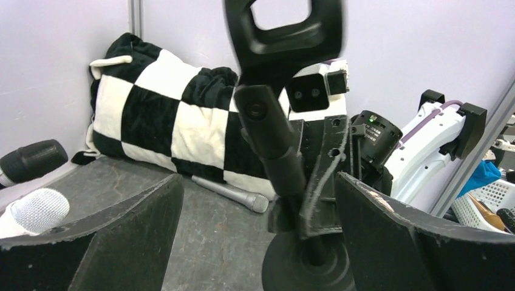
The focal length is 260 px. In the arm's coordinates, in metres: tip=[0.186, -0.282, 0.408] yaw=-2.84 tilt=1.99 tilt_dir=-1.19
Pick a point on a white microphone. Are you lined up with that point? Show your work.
White microphone: at (36, 213)
Where the gripper would land if it went straight down: (258, 178)
Error right in the picture ~ -0.209 m
Error up in the picture ~ 0.082 m (measured in the arm's xy plane; from this camera angle, the point appears below the landing spot)
Picture right, in the arm's axes = (cos(yaw), sin(yaw)) = (cos(-2.84), sin(-2.84)) = (-0.955, -0.297)
Picture up, in the arm's axes = (-sin(yaw), cos(yaw)) = (0.297, -0.955)
Move = error right * picture right + error up * picture up = -0.209 * (-0.955, -0.297) + 0.082 * (0.297, -0.955) = (0.224, -0.016) m
New position = tip + move = (0.186, -0.282) + (0.224, -0.016) = (0.410, -0.298) m
Distance to move = sqrt(0.224**2 + (-0.016)**2) = 0.225 m
Lined up (within 0.02 m)? 0.225 >= 0.02, so no
